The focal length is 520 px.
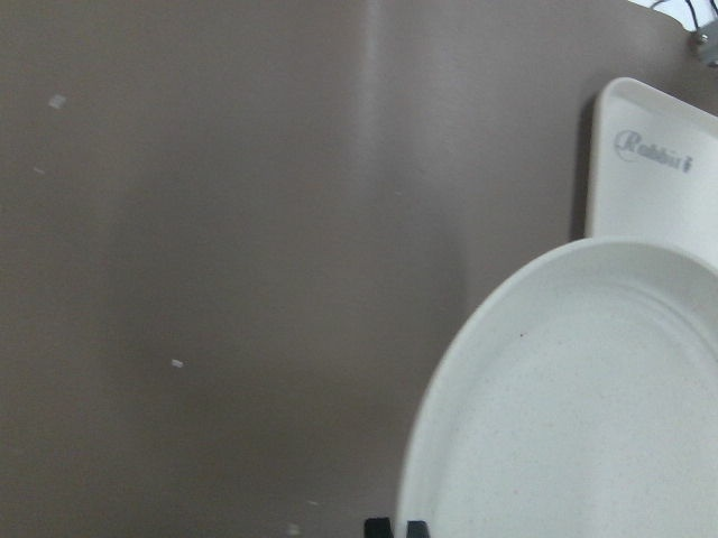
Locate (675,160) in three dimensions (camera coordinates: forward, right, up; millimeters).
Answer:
(432, 263, 93)

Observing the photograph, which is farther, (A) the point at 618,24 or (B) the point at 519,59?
(A) the point at 618,24

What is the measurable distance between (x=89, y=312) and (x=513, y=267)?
0.255 metres

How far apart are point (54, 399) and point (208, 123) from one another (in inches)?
6.17

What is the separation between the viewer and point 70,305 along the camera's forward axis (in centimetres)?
24.5

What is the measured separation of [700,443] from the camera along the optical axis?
225 millimetres

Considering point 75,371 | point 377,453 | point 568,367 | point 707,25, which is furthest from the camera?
point 707,25

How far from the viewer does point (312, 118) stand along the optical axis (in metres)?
0.308

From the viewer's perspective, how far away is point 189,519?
25.2 centimetres

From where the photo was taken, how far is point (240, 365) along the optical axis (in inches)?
10.70

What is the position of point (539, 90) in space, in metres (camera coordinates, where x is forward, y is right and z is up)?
(0.384, 0.132, 0.134)

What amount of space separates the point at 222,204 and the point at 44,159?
8.5 centimetres

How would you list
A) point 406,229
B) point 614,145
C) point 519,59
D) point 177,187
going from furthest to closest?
point 614,145
point 519,59
point 406,229
point 177,187

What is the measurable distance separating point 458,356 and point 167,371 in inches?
6.03

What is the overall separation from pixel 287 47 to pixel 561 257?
21.0 cm

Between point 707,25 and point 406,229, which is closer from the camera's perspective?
point 406,229

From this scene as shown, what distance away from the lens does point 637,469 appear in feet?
0.702

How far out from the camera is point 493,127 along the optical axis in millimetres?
361

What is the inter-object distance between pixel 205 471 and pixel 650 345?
0.213 metres

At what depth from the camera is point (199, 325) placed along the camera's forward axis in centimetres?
26.6

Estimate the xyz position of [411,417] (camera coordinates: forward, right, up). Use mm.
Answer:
(306, 30, -85)

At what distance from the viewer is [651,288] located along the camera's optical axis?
0.210 m

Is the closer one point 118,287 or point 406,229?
point 118,287
